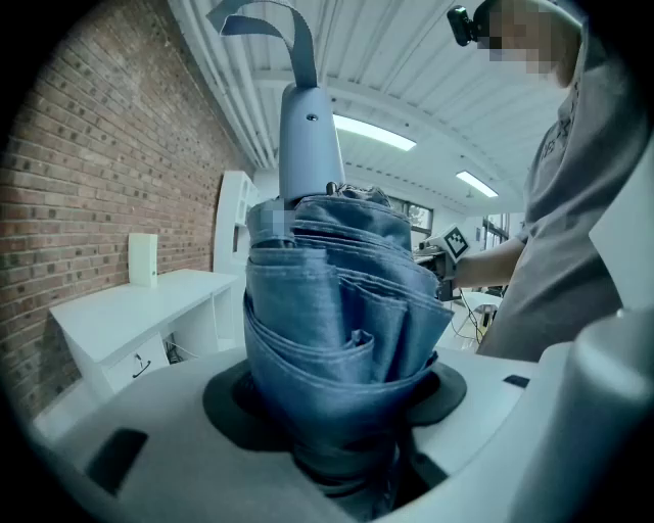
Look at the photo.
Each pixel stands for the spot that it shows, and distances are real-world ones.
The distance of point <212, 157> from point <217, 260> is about 1.26 m.
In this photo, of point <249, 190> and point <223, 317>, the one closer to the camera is point <223, 317>.
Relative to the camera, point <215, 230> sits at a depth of 1.75 m.
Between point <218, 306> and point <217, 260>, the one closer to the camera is point <218, 306>.
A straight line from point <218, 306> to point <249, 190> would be 1.66 m long.
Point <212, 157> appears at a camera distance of 1.31 m.
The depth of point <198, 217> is 1.35 m.
